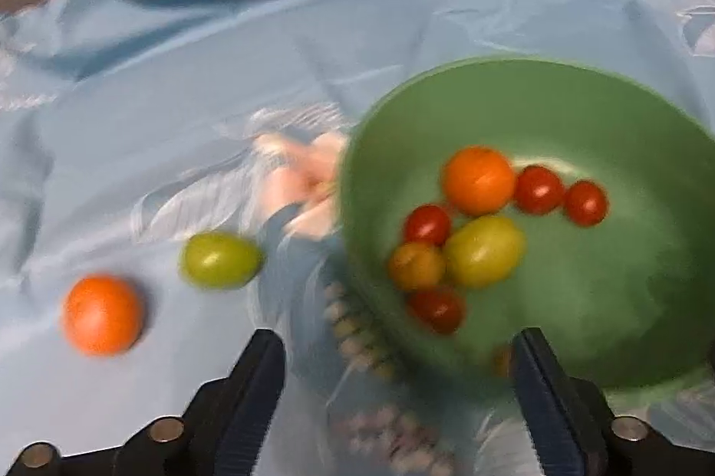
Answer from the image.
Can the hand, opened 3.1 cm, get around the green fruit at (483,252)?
nope
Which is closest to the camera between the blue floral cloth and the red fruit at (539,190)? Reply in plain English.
Pretty sure it's the red fruit.
